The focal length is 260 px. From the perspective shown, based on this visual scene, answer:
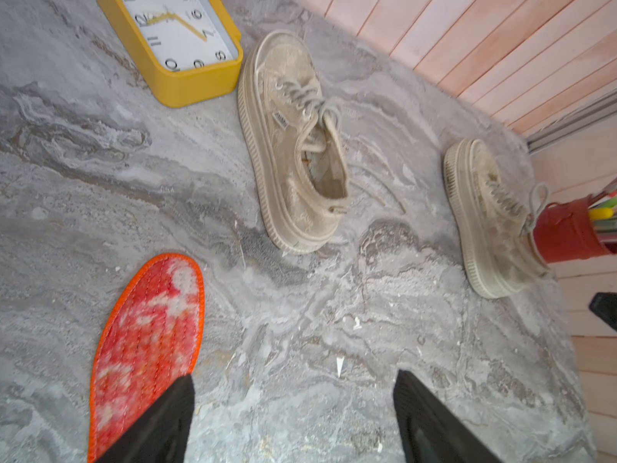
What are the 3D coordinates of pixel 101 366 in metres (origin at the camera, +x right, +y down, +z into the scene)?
(-0.155, 0.095, 0.183)

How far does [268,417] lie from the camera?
0.236m

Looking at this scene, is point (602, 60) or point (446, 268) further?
point (602, 60)

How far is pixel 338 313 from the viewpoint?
0.976 feet

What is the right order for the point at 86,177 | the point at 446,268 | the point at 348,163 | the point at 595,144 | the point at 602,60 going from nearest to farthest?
the point at 86,177 < the point at 348,163 < the point at 446,268 < the point at 602,60 < the point at 595,144

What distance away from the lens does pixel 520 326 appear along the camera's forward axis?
45.4 centimetres

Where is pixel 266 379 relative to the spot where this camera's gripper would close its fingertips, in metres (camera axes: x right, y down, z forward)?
(-0.036, 0.080, 0.150)

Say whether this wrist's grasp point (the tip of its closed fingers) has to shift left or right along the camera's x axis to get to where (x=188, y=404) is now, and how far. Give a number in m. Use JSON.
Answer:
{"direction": "left", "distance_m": 0.036}

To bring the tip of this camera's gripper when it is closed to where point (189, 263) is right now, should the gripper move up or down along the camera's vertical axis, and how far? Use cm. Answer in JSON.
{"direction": "up", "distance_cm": 2.4}

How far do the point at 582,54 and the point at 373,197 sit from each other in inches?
20.42

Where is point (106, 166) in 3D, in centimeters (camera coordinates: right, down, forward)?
(-18.4, -5.5, 22.6)

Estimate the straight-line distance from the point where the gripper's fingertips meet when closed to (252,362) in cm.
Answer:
16.8

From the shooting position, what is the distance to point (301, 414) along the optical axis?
9.86 inches

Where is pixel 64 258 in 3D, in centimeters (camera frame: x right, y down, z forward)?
(-19.6, 2.0, 19.6)

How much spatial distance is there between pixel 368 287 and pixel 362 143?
0.195m

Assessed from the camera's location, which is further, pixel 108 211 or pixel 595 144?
pixel 595 144

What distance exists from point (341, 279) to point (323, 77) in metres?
0.275

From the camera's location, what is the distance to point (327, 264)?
0.307m

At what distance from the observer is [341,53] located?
1.369 ft

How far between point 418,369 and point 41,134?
45.2cm

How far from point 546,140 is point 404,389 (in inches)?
33.59

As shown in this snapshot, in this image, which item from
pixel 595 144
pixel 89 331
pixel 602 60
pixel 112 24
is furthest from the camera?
pixel 595 144

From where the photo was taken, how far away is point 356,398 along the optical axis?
281mm

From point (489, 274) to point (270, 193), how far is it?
1.135ft

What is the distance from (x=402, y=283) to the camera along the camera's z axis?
354 mm

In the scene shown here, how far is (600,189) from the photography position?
599 millimetres
